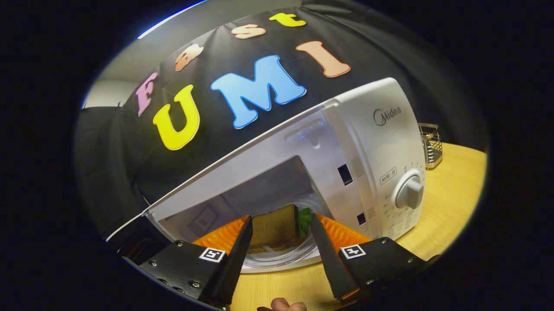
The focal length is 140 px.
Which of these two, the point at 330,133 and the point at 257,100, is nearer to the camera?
the point at 330,133

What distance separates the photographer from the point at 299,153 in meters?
0.104

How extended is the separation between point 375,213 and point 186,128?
693mm

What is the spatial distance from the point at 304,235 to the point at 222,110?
0.548m

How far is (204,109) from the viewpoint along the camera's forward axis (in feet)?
1.638

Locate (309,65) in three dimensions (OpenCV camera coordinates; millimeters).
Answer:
(118, -460, 454)

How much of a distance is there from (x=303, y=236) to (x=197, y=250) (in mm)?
177

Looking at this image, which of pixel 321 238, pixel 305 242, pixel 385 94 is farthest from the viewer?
pixel 305 242

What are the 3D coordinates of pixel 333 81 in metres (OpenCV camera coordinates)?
(0.215, -0.372, 0.461)

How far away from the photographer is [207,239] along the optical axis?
89mm

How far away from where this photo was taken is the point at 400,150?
8.5 cm

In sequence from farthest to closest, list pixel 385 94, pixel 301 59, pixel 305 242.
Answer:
pixel 301 59 → pixel 305 242 → pixel 385 94

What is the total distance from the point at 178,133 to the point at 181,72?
0.421m

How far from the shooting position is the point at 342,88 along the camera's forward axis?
0.463m

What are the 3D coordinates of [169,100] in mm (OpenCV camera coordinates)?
(-581, -359, 494)

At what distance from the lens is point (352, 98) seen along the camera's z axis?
80 millimetres

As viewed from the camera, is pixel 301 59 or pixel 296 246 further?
pixel 301 59

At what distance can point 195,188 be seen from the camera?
0.118m

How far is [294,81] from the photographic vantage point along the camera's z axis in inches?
18.48

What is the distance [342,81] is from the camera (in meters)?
0.457

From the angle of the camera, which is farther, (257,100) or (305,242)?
(257,100)

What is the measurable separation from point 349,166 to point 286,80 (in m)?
0.521

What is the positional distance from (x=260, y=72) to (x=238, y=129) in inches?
11.43
